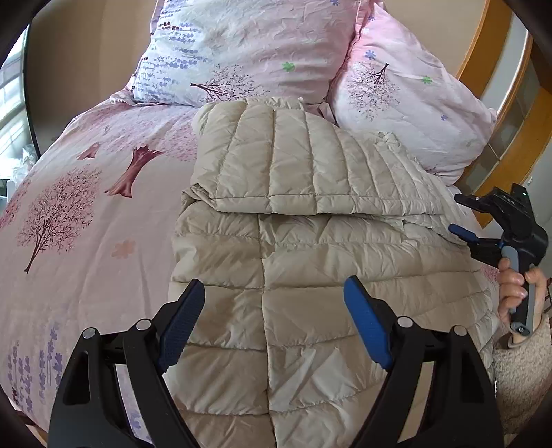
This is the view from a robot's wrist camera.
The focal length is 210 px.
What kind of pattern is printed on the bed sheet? Trees and small flowers
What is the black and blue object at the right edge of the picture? It's a handheld tool that looks like a cordless drill, gripped by someone's hand.
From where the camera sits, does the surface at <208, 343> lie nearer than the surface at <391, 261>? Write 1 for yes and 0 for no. 1
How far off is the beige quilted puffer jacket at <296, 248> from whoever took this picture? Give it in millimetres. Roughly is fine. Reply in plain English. Around 183 mm.
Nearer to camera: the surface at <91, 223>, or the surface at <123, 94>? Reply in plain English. The surface at <91, 223> is nearer the lens.
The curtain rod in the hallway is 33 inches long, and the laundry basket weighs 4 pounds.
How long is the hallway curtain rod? 33 inches
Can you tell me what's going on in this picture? A beige quilted garment is laid out on a bed with patterned bedding and pillows, with black gripper fingers in the foreground and a hand holding a black and blue tool at the right.
